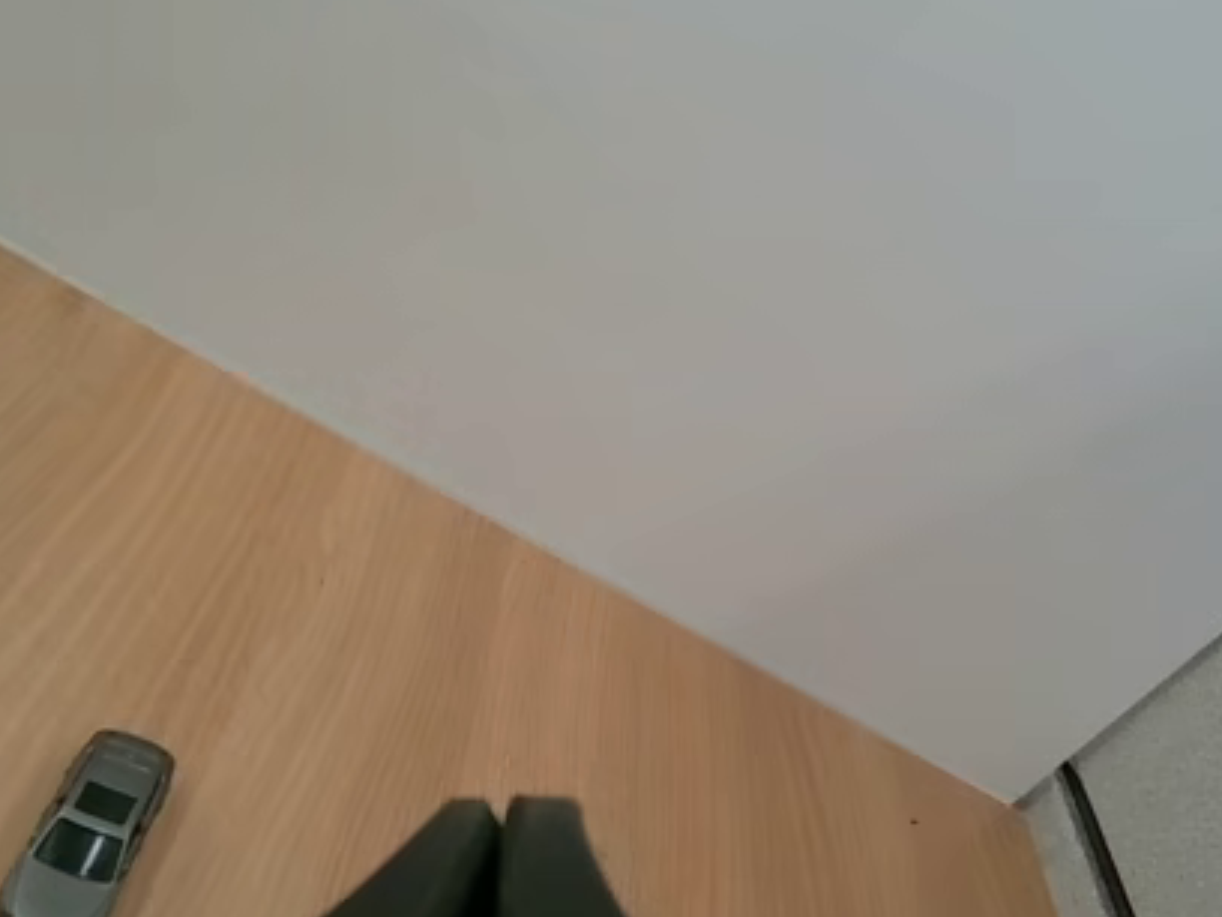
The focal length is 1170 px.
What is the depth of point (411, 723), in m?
0.424
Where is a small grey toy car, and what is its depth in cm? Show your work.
Position in the image: (70, 873)
Edge pixels: (39, 825), (128, 869)
Span in the image = √((128 - 39)² + (869 - 825)²) = 99 px
Actual span ≈ 2.5 cm
Distance from the camera = focal length · actual span / span in the image = 1170 · 2.5 / 99 = 29.5 cm
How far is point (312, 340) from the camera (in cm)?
49.7
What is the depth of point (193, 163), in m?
0.454
